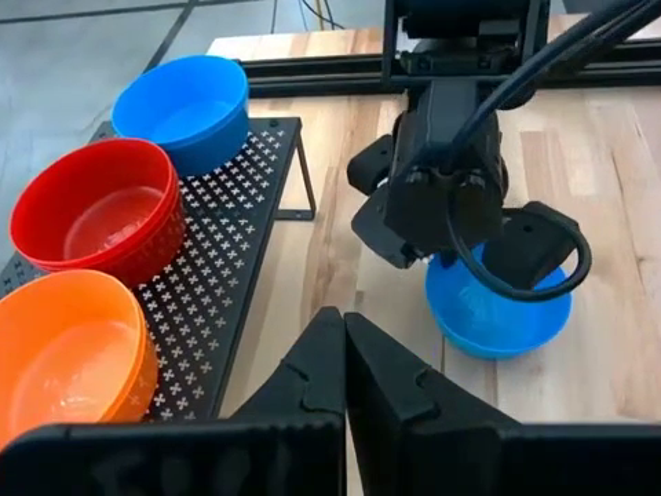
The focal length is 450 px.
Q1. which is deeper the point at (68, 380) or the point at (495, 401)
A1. The point at (495, 401).

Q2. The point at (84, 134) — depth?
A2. 218.5 centimeters.

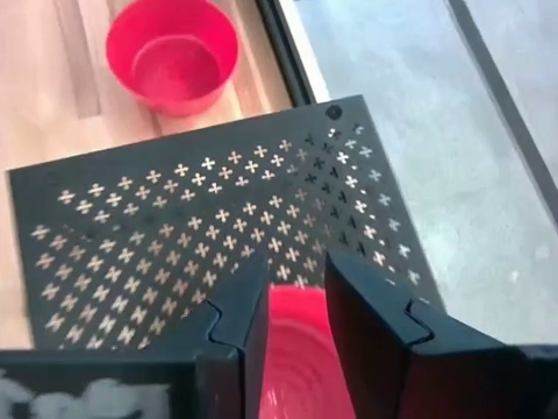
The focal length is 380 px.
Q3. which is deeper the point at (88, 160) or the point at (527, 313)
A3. The point at (527, 313).

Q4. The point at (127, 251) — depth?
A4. 20.3 centimeters.

